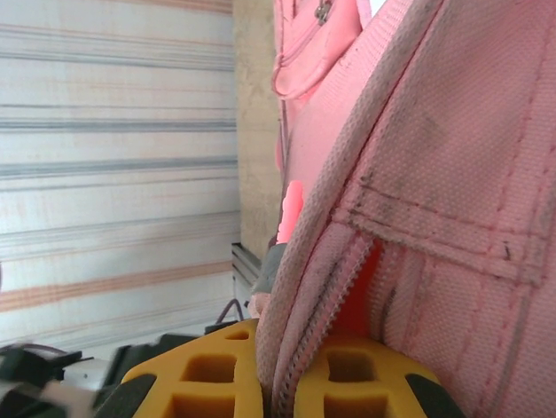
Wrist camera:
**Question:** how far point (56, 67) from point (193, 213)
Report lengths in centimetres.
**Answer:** Around 34.2 centimeters

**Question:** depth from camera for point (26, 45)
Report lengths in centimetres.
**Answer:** Around 54.8 centimeters

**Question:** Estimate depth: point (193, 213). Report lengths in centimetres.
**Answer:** Around 71.1 centimeters

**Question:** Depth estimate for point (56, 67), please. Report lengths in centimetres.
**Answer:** Around 57.0 centimeters

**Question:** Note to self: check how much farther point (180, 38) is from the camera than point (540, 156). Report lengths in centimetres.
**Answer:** Around 56.5 centimeters

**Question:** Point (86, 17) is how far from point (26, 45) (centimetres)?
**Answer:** Around 10.4 centimeters

